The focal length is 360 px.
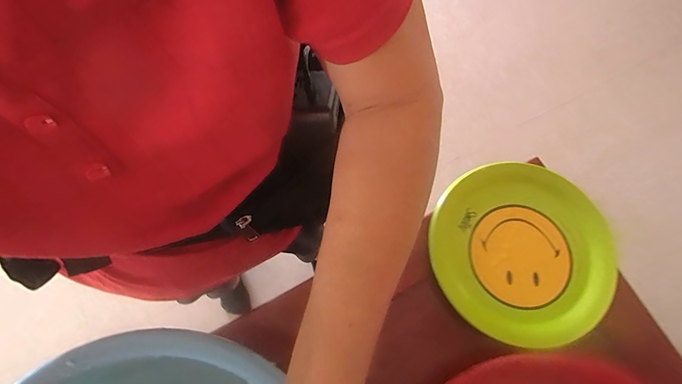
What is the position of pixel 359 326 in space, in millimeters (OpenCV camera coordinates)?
(9, 68, 185)

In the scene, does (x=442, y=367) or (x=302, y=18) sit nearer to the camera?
(x=302, y=18)

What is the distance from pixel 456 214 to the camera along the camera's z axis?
0.41 meters

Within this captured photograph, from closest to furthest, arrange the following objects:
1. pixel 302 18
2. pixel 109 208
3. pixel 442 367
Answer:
pixel 302 18 → pixel 109 208 → pixel 442 367

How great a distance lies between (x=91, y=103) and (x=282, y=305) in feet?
1.37

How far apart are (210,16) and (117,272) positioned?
24.6 centimetres

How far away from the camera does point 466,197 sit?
417 millimetres

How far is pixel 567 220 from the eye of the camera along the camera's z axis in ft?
1.34

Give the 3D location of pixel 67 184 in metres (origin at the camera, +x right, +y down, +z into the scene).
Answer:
(-0.162, -0.004, 0.216)

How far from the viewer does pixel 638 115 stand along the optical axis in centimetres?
151.5

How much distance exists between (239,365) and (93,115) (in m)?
0.21

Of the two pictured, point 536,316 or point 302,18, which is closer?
point 302,18

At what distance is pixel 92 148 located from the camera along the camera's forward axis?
8.17 inches

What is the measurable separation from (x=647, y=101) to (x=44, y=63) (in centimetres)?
195.2

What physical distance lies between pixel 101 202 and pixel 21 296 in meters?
1.38

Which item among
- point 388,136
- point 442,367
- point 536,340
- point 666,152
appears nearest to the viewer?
point 388,136

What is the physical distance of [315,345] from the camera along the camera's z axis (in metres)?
0.19

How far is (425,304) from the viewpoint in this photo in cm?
42.2

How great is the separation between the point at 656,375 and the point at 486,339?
17.8cm

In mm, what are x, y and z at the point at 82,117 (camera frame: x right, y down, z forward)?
(-135, -39, 191)

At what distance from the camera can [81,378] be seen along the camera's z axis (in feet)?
1.07

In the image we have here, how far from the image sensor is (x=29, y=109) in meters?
0.17

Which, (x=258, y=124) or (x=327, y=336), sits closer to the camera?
(x=327, y=336)
